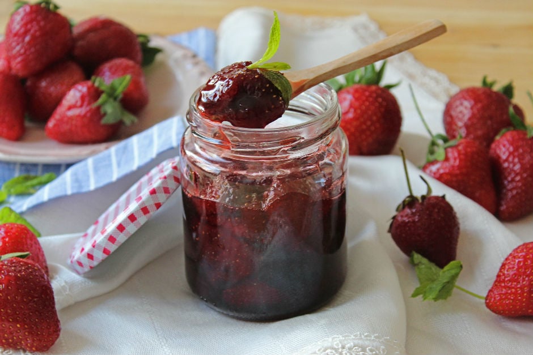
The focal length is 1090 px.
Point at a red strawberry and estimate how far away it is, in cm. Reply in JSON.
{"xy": [461, 167], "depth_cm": 53.8}
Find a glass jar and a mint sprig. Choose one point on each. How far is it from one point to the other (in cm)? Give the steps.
Glass jar: at (266, 209), depth ~ 44.4 cm
Mint sprig: at (271, 50), depth ~ 43.9 cm
Offset in the image plane ~ 6.5 cm
Depth offset = 44.4 - 43.9 = 0.5 cm
Distance = sqrt(offset in the image plane**2 + depth offset**2) = sqrt(6.5**2 + 0.5**2) = 6.5 cm
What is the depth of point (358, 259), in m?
0.499
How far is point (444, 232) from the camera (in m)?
0.493
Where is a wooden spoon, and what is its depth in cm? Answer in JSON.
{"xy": [365, 55], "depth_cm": 46.9}
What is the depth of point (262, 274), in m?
0.459
